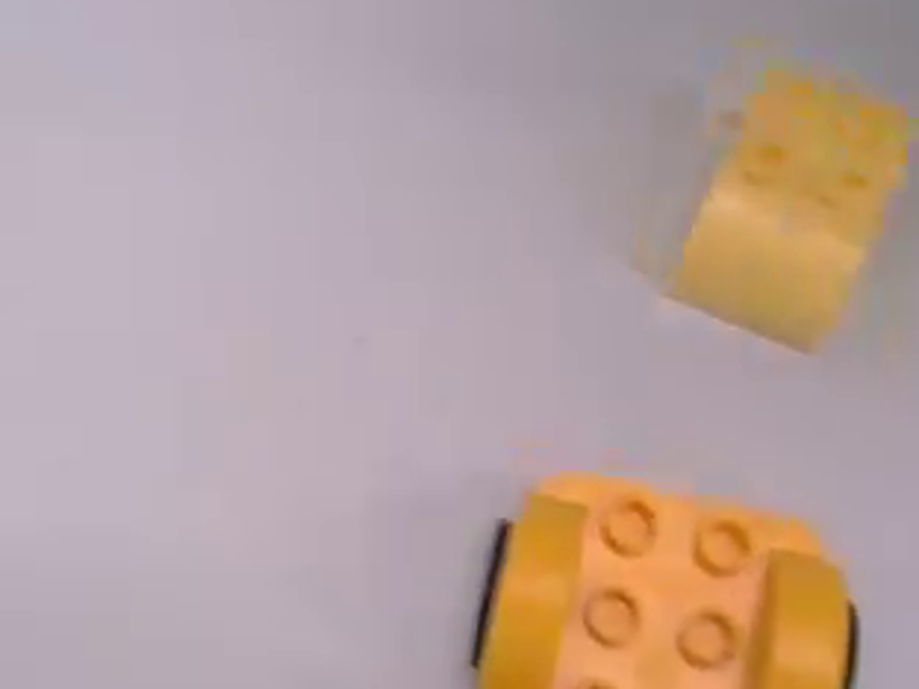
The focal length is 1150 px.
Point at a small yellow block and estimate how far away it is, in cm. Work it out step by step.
Position in the image: (787, 228)
Endpoints: (741, 326), (840, 87)
Span in the image = sqrt((840 - 741)**2 + (326 - 87)**2) = 259 px
Real span ~ 4.9 cm
Depth = focal length * real span / span in the image = 1150 * 4.9 / 259 = 21.8 cm
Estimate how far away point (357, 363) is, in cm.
23.5
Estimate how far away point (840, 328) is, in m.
0.229
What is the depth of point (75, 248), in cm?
24.9
